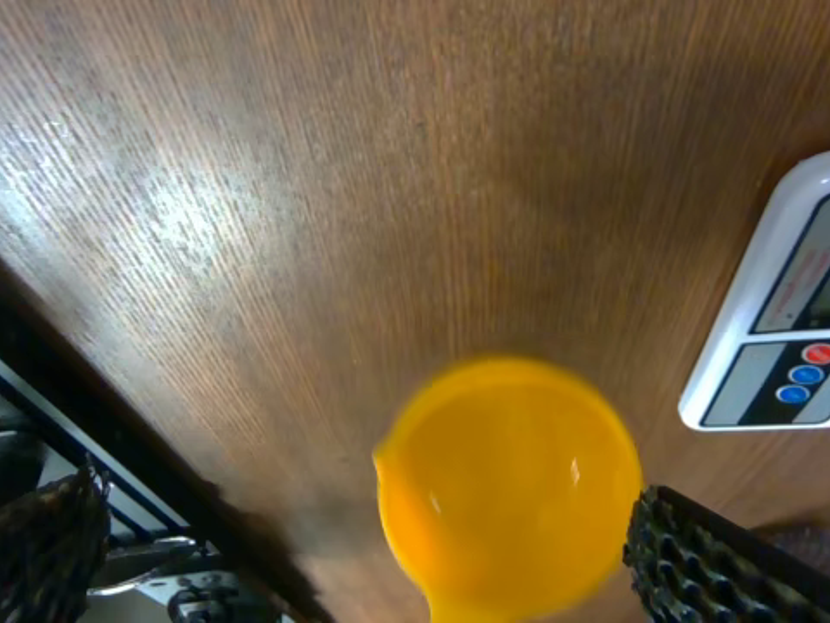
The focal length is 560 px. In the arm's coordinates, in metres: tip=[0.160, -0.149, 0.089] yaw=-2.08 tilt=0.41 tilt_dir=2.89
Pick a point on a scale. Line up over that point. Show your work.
Scale: at (813, 362)
Spot straight below the gripper: (339, 165)
Error right in the image ≈ 0.186 m
Error up in the image ≈ -0.087 m
Image right, in the arm's axes = (cos(yaw), sin(yaw)) = (cos(-2.08), sin(-2.08)) = (-0.487, -0.873)
Image up, in the arm's axes = (-sin(yaw), cos(yaw)) = (0.873, -0.487)
Move = error right · image right + error up · image up = 0.186 · (-0.487, -0.873) + (-0.087) · (0.873, -0.487) = (-0.167, -0.120) m
Target = tip + move = (0.160, -0.149) + (-0.167, -0.120) = (-0.007, -0.269) m
Distance to move = √((-0.167)² + (-0.120)²) = 0.206 m
Lined up already (within 0.02 m)? 0.206 ≥ 0.02, so no
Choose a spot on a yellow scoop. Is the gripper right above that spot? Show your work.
Yellow scoop: at (509, 473)
Spot straight below the gripper: (339, 165)
Error right in the image ≈ 0.039 m
Error up in the image ≈ -0.050 m
Image right, in the arm's axes = (cos(yaw), sin(yaw)) = (cos(-2.08), sin(-2.08)) = (-0.487, -0.873)
Image up, in the arm's axes = (-sin(yaw), cos(yaw)) = (0.873, -0.487)
Move = error right · image right + error up · image up = 0.039 · (-0.487, -0.873) + (-0.050) · (0.873, -0.487) = (-0.063, -0.010) m
Target = tip + move = (0.160, -0.149) + (-0.063, -0.010) = (0.097, -0.159) m
Distance to move = √((-0.063)² + (-0.010)²) = 0.064 m
Lined up (within 0.02 m)? 0.064 ≥ 0.02, so no
